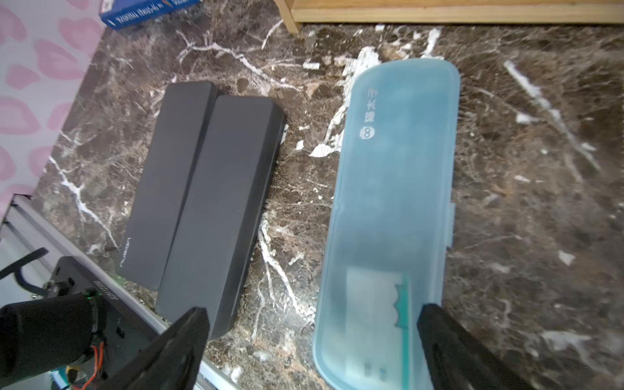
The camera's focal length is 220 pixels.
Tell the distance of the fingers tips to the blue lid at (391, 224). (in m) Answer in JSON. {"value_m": 0.081}
